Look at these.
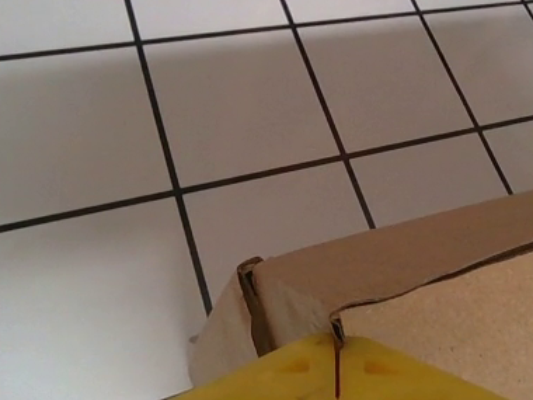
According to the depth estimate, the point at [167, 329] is 274 mm from the camera.
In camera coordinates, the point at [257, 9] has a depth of 362 mm.
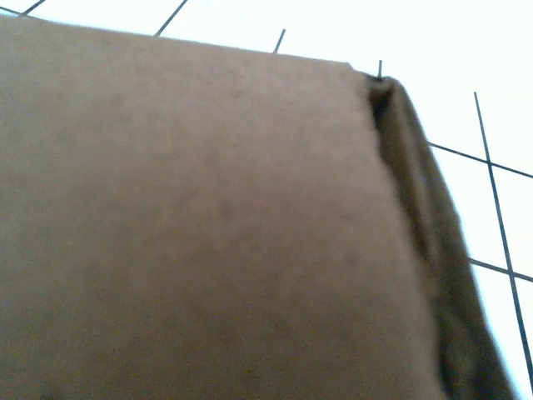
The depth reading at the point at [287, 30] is 321 mm.
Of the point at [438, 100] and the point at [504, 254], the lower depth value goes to the point at [504, 254].
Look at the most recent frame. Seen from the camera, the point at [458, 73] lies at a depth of 338 mm.
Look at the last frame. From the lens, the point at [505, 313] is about 199 mm away.
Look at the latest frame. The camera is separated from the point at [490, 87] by 337 mm.
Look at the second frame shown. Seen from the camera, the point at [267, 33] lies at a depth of 312 mm.
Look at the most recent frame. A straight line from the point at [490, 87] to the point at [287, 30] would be 217 mm long.
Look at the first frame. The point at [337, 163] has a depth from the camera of 326 mm.
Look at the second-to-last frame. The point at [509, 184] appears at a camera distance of 341 mm.
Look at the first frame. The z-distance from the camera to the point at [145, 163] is 306 mm.
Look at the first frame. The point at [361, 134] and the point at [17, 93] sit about 195 mm from each other.
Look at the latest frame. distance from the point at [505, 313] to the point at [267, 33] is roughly 295 mm
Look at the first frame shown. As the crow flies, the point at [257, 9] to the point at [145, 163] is 134 mm.
